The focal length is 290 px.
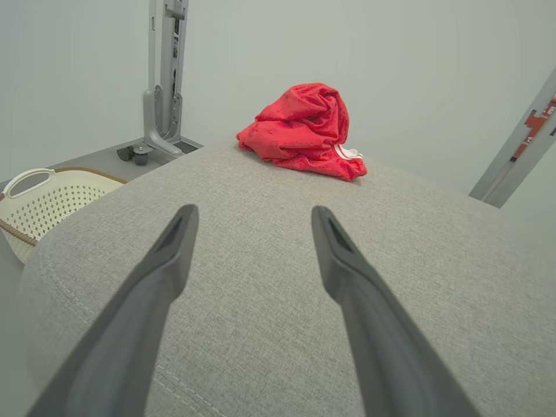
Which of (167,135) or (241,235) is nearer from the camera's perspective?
(241,235)

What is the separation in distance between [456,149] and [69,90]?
3.328ft

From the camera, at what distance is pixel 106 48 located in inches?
27.55

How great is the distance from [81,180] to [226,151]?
1.486 feet

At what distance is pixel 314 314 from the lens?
23.1 cm

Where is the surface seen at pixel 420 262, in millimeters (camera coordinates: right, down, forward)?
(142, 54, 303)

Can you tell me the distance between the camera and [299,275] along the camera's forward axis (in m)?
0.255

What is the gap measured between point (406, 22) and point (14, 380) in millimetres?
1038

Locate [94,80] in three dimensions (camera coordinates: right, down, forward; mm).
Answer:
(-504, -353, 709)

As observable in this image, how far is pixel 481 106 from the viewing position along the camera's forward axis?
70.7 cm

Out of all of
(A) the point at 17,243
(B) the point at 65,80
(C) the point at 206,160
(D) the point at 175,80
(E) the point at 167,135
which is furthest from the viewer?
(E) the point at 167,135

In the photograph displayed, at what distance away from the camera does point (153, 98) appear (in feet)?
2.953

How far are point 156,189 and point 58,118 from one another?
596mm

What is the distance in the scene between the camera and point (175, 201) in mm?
299

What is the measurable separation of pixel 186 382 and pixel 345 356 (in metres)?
0.114

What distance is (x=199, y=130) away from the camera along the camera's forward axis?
1047 millimetres

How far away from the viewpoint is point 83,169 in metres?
0.631

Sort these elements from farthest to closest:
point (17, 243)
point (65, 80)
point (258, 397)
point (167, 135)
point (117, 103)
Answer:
1. point (167, 135)
2. point (117, 103)
3. point (65, 80)
4. point (17, 243)
5. point (258, 397)

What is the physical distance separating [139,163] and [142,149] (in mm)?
57

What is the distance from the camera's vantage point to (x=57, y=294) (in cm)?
21.6

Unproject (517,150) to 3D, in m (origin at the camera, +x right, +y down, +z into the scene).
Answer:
(0.572, -0.140, 0.717)

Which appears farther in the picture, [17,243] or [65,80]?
[65,80]
